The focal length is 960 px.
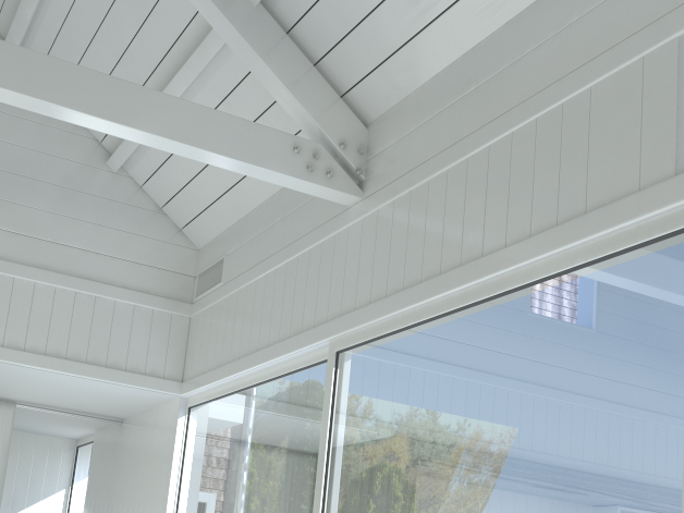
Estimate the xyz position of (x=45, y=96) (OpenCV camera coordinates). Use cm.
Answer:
(-125, -67, 408)

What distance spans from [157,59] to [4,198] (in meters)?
1.47

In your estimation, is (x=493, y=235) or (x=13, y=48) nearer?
(x=493, y=235)

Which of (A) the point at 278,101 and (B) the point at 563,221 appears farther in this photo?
(A) the point at 278,101

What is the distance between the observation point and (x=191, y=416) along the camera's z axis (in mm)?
6377

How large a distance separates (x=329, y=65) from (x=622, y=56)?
1.76 m

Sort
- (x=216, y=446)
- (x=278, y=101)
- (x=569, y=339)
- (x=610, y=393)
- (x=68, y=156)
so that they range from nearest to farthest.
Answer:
(x=610, y=393) → (x=569, y=339) → (x=278, y=101) → (x=216, y=446) → (x=68, y=156)

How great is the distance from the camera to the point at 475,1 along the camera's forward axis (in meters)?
4.07

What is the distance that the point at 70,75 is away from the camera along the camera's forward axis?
4157 millimetres

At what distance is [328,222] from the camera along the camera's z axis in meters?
5.02

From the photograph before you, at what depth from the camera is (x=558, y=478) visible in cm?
311

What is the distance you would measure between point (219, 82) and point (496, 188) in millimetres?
2145

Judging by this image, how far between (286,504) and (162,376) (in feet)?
6.23

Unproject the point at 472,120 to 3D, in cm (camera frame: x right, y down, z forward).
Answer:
(52, -54, 407)

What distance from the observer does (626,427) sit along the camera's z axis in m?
2.93

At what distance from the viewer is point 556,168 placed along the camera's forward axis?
3518 mm

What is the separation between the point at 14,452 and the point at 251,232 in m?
4.21

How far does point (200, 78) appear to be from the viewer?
5.48 meters

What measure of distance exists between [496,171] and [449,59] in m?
0.73

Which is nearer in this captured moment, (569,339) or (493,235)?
(569,339)

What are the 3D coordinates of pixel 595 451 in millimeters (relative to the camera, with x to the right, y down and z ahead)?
(789, 608, 3009)

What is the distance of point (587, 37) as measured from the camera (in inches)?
140

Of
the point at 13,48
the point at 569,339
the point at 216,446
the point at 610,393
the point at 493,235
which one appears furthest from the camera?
the point at 216,446
